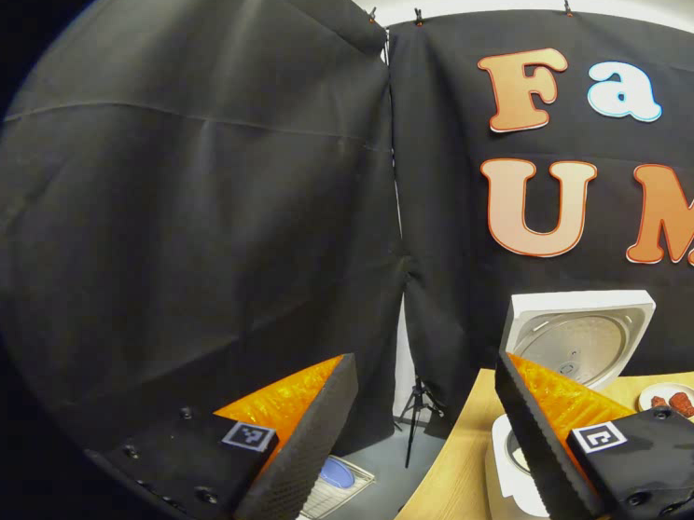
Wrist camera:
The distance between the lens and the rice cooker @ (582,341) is 12.8 inches.
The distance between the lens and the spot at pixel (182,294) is 16.1 inches.
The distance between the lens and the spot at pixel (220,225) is 18.2 inches.
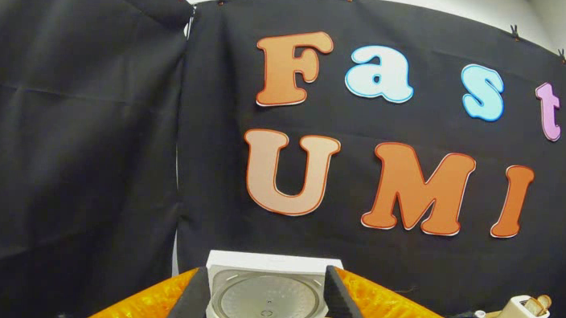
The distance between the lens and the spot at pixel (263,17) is 35.7 inches.
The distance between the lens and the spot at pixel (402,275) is 29.9 inches.
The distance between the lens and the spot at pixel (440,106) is 29.3 inches.
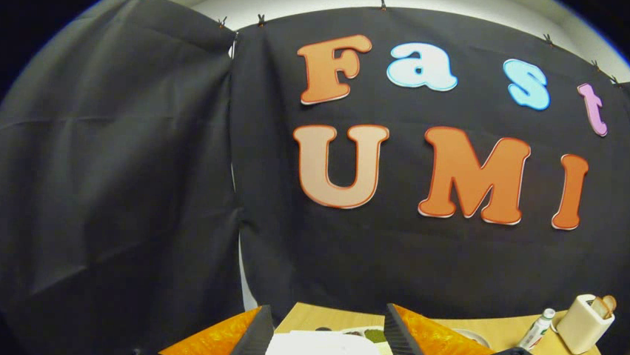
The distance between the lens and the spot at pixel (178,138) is 27.5 inches.
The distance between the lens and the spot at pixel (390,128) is 28.1 inches.
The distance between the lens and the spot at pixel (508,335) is 15.5 inches.
